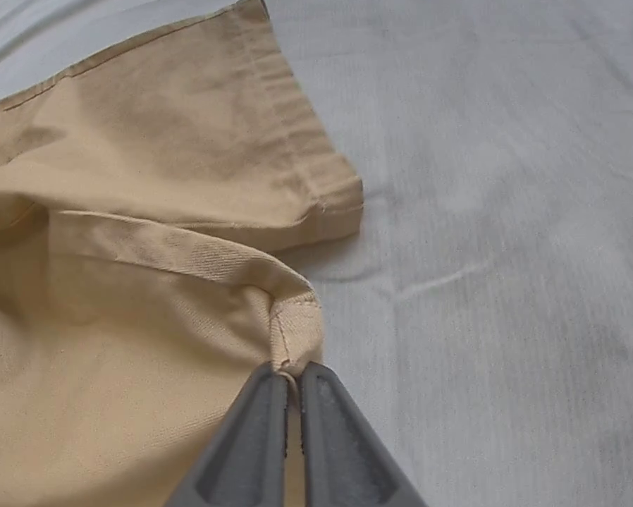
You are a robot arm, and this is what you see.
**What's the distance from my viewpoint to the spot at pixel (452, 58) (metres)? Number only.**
0.200

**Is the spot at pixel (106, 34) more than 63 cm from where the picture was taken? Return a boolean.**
false

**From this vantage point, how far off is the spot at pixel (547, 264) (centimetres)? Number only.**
13.9

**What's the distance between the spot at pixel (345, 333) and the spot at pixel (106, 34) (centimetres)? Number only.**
37.2

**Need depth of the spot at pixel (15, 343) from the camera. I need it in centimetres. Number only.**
12.5

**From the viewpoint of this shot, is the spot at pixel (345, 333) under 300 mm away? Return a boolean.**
true

